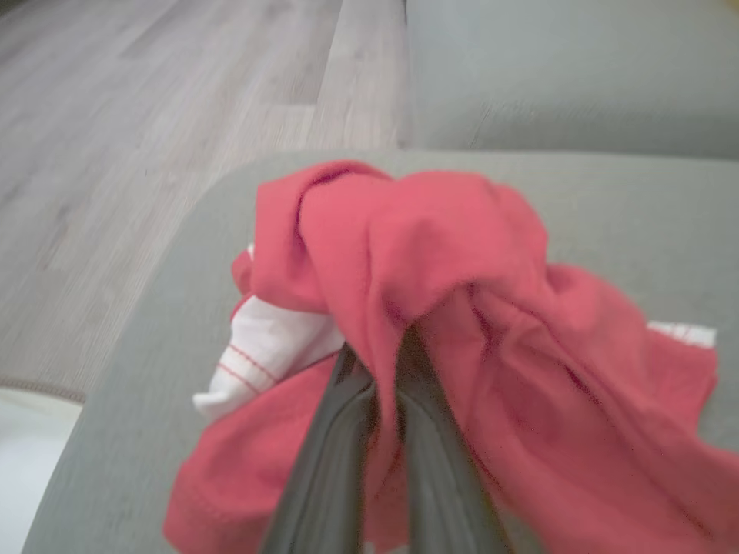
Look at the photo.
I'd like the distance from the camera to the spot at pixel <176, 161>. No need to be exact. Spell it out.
Ninety-three centimetres
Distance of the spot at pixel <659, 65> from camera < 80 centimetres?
Yes
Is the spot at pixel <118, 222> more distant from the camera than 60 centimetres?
Yes
